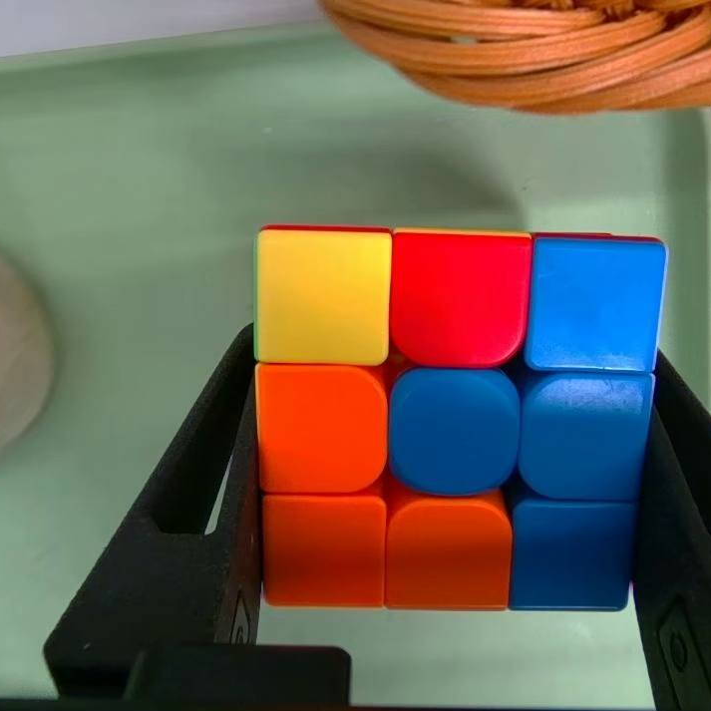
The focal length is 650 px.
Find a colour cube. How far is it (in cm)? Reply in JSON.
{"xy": [457, 418], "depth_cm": 9.7}
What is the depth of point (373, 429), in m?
0.097
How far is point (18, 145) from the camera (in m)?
0.149
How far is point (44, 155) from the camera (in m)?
0.150
